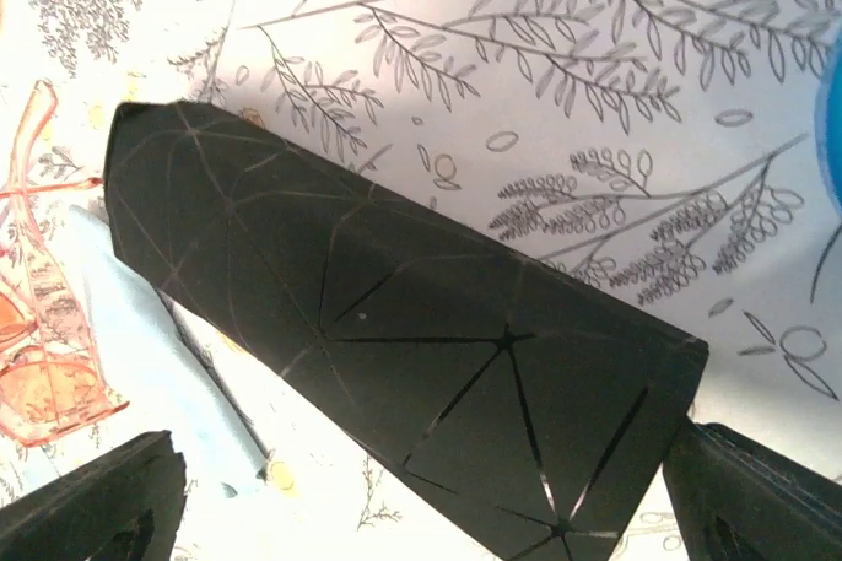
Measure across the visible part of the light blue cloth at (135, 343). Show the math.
Physical span: about 12.1 cm
Edge pixels: (78, 259), (237, 494)
Apparent span = sqrt((237 - 78)^2 + (494 - 259)^2) = 284 px
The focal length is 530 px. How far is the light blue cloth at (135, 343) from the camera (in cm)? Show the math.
Distance = focal length * physical span / apparent span = 530 * 12.1 / 284 = 22.6 cm
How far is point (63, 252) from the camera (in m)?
0.253
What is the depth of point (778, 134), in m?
0.094
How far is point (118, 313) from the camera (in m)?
0.211
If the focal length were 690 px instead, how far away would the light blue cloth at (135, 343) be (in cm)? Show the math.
Distance = focal length * physical span / apparent span = 690 * 12.1 / 284 = 29.4 cm
